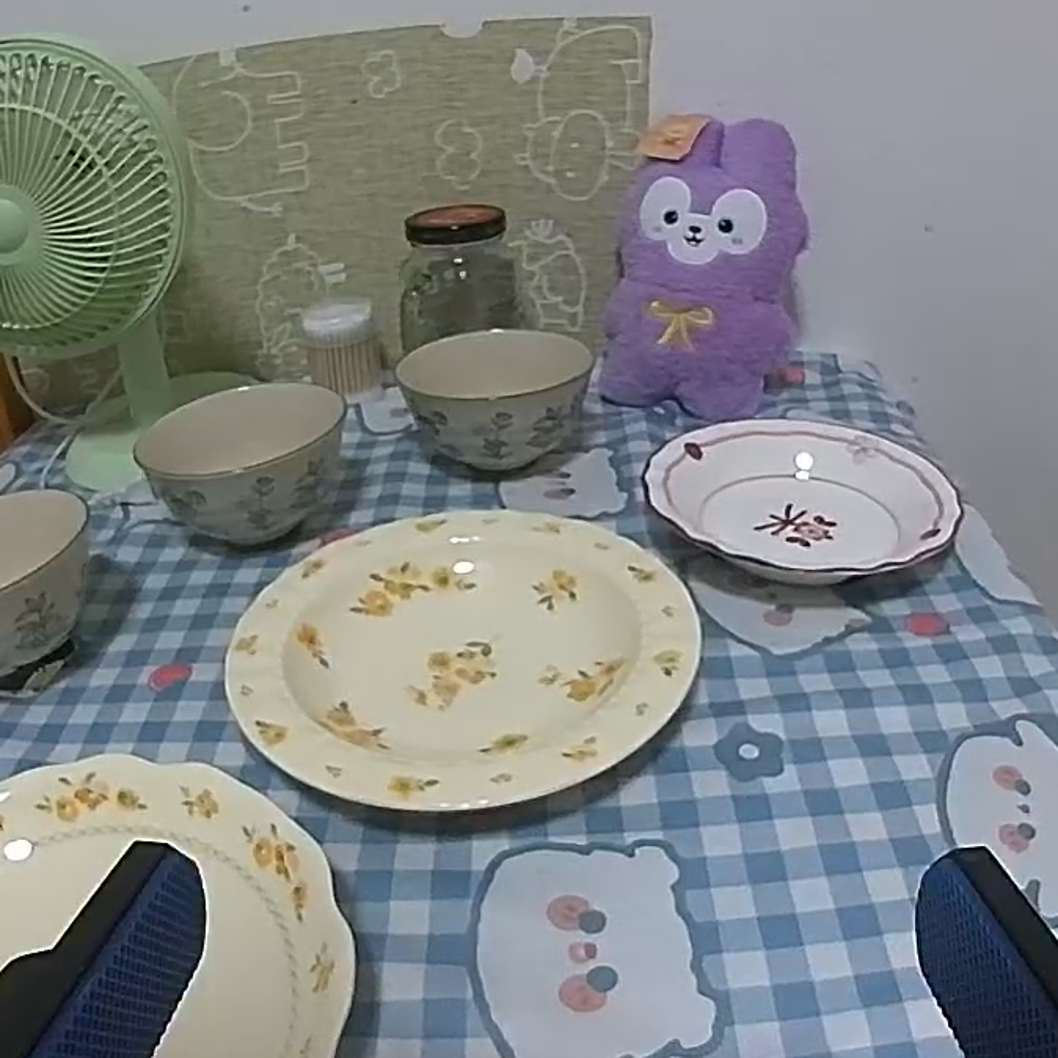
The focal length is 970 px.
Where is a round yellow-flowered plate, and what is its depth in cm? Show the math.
Pixel: (448, 656)
Endpoints: (226, 661), (696, 661)
Size in the image = 696 − 226 = 470 px
Real size ≈ 20.2 cm
Distance from the camera = focal length × real size / size in the image = 970 × 20.2 / 470 = 41.7 cm
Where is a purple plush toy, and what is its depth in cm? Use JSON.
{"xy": [718, 225], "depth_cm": 62.6}
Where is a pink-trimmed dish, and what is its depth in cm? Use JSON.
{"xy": [796, 501], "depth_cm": 55.6}
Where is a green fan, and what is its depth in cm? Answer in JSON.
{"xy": [36, 182], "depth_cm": 46.3}
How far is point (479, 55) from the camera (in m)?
0.639
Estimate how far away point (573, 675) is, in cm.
42.9
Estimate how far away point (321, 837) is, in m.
0.364
